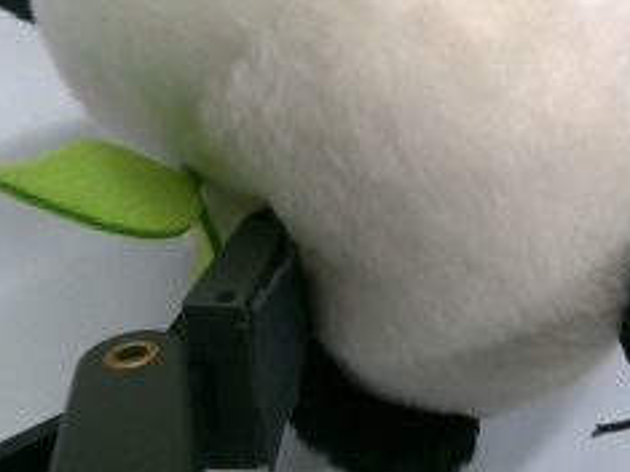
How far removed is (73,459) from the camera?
0.06m

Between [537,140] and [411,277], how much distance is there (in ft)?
0.09

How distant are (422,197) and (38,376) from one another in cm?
9.5

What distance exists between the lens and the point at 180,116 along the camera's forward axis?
0.309ft

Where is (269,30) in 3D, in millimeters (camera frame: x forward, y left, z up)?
(79, 6, 28)

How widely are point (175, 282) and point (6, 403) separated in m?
0.04

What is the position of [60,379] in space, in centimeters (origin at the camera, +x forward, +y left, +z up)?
(13.2, 5.2, -3.0)

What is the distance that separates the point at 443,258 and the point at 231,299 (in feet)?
0.10

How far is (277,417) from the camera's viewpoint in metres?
0.08

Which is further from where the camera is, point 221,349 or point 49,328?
point 49,328

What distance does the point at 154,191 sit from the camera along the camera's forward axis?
0.10 m

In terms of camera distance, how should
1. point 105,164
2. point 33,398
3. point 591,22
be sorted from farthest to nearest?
point 33,398, point 105,164, point 591,22

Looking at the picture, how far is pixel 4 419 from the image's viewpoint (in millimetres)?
127

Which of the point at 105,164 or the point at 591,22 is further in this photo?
the point at 105,164

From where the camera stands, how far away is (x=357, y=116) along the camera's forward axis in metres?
0.08

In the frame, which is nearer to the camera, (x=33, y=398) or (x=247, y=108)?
(x=247, y=108)

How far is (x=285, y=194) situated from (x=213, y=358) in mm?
26

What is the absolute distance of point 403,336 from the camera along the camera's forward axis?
0.09 meters

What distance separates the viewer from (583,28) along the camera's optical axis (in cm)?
7.2

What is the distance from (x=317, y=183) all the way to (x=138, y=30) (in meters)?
0.03

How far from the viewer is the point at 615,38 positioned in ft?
0.24

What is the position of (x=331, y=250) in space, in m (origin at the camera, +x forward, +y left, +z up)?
(0.088, -0.003, -0.002)

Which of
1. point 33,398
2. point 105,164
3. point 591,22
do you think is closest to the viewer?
point 591,22
